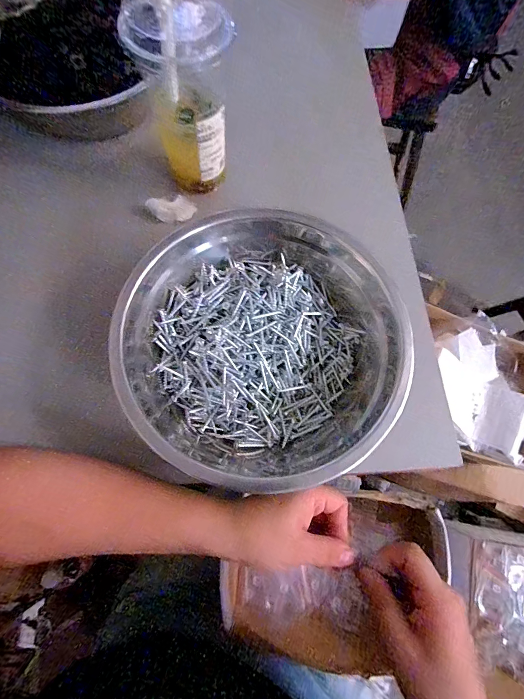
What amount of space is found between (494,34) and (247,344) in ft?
3.308

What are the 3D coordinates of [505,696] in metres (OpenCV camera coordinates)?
(0.346, 0.494, 0.465)

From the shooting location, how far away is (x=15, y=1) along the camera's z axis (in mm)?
347

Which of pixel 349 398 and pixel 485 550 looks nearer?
pixel 349 398

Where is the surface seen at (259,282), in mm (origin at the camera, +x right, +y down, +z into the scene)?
(-2, -67, 325)

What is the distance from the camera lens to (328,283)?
35.6cm

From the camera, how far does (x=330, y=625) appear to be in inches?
15.30

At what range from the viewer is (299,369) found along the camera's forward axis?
0.321m

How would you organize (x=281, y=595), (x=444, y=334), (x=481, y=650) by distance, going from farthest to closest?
(x=444, y=334)
(x=481, y=650)
(x=281, y=595)

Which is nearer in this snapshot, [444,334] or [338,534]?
[338,534]

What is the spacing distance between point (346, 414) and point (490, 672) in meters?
0.495

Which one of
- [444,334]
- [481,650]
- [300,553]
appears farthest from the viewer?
[444,334]

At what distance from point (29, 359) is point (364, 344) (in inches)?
22.52

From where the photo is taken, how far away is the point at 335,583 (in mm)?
403

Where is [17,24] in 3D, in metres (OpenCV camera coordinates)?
(-0.269, -0.358, 0.361)

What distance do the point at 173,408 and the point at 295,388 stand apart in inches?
4.61

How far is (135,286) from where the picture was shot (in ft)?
0.944

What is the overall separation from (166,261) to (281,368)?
14.9cm

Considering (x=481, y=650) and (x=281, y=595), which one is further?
(x=481, y=650)

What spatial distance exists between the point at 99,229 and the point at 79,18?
24.2 centimetres

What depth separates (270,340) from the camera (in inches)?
12.29

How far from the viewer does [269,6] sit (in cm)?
54.8

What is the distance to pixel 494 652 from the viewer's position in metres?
0.471
